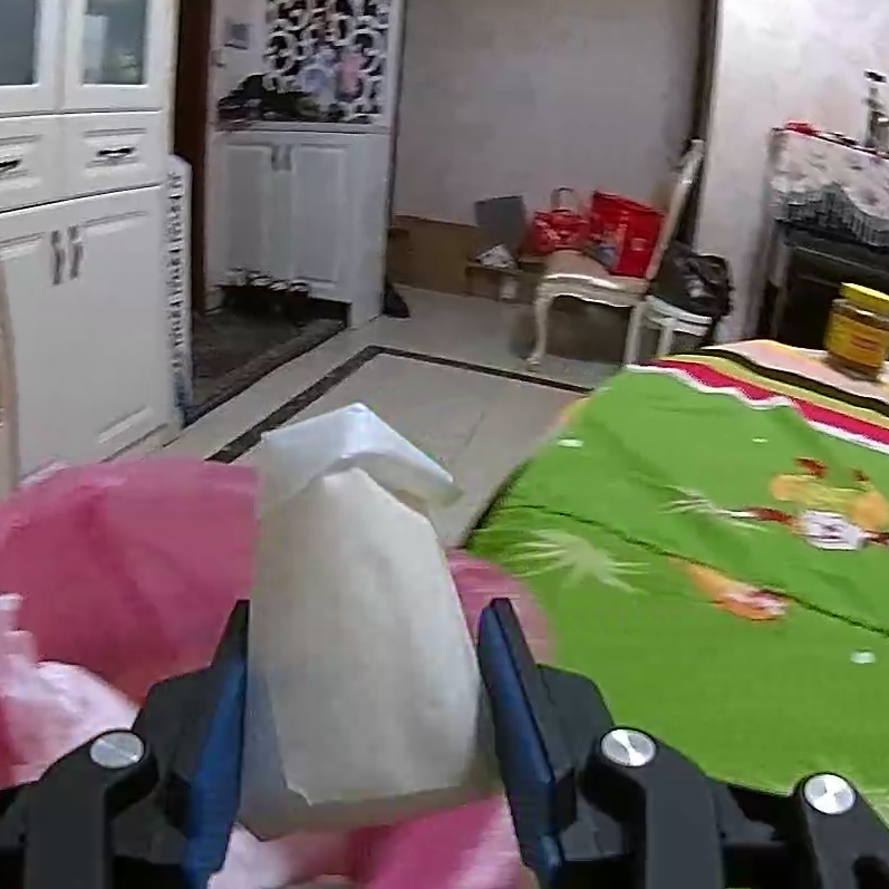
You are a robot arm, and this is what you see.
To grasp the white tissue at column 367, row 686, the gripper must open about 33 millimetres.
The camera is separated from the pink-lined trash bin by 304 millimetres.
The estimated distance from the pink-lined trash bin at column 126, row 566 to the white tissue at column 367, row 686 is 236 millimetres.
